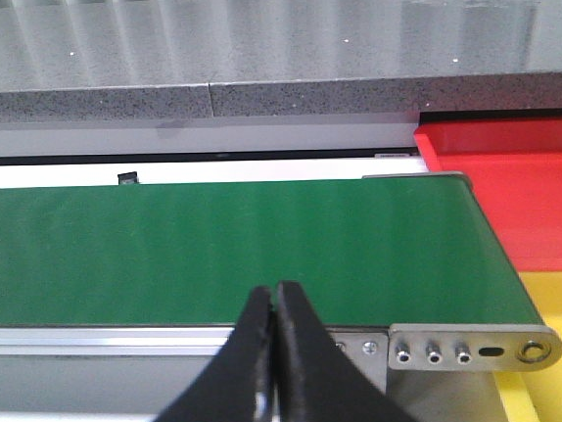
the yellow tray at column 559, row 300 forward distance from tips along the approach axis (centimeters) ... 18.0
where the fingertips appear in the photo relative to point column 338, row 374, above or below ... above
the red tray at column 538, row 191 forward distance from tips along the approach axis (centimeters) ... 33.1
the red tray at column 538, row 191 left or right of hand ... right
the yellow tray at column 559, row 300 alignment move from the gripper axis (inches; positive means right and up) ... (+7.3, -4.3)
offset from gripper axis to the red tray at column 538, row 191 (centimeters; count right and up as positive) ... (+24.5, -9.0)
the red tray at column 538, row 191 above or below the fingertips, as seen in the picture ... above
